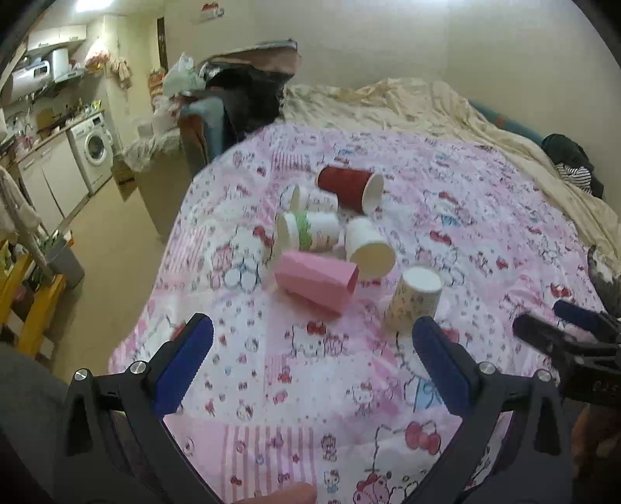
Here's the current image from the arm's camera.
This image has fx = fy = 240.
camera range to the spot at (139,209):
133.4 cm
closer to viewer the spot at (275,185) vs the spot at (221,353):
the spot at (221,353)
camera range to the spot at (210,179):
48.5 cm
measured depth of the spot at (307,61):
127.4 cm
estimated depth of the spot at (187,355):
8.0 cm
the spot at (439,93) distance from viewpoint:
117.3 cm
